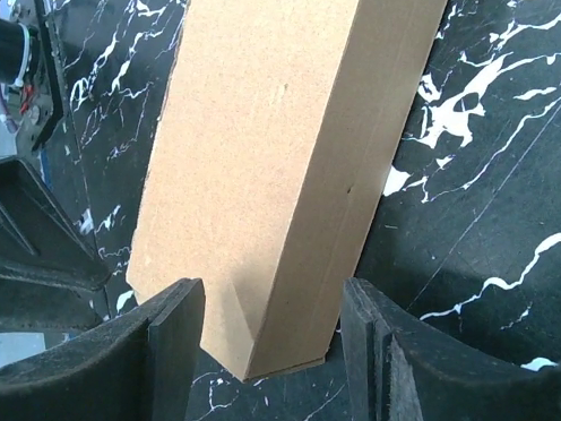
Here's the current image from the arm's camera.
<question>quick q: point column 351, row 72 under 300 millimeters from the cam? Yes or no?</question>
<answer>Yes</answer>
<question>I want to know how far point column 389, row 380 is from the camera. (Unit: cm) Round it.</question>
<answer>9 centimeters</answer>
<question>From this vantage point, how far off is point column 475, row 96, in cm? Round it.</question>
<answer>16 centimeters</answer>
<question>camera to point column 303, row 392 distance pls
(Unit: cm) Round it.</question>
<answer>20 centimeters</answer>
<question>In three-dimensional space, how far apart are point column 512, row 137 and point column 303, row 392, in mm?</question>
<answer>139 millimeters</answer>
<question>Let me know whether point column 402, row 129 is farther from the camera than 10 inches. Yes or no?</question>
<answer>No</answer>
